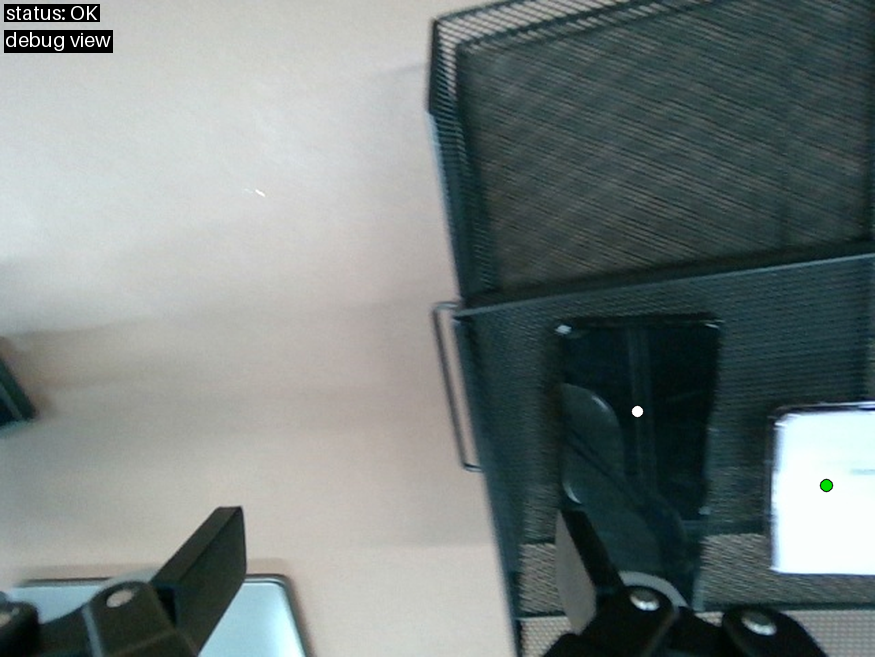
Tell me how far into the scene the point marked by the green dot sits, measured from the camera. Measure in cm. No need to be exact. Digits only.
24
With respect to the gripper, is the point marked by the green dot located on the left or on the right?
right
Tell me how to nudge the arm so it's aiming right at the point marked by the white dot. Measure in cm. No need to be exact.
right 11, then up 1
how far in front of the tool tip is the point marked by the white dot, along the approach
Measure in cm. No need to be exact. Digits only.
9
